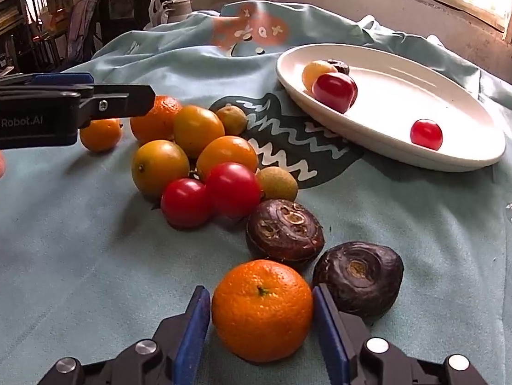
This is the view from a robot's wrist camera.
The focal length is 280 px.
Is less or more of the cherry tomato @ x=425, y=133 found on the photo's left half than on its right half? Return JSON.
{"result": "less"}
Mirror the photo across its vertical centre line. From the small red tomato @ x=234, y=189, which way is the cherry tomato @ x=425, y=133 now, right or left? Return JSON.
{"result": "left"}
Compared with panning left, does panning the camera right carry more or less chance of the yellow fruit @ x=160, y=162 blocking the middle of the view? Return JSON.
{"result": "less"}
